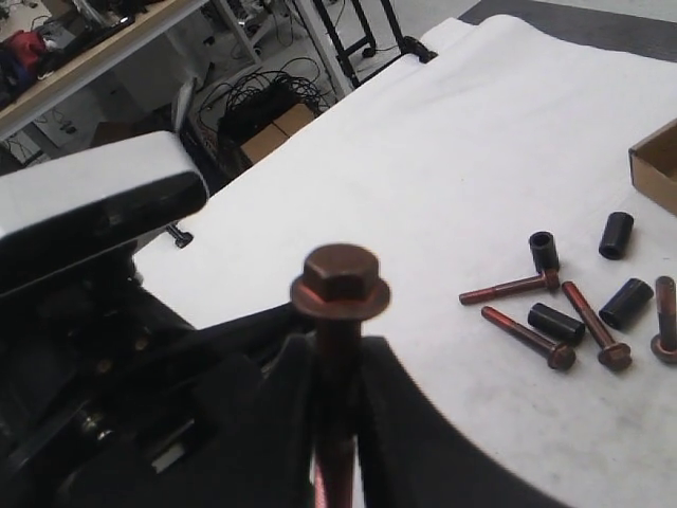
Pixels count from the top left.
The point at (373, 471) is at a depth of 9 cm.
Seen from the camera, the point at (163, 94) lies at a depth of 310 cm.
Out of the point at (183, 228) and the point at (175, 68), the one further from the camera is the point at (175, 68).
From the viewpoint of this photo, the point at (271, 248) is 57 cm away.
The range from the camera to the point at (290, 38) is 299 cm.
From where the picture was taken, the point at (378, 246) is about 50 cm away.
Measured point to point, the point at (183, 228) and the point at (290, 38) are 258 cm apart.
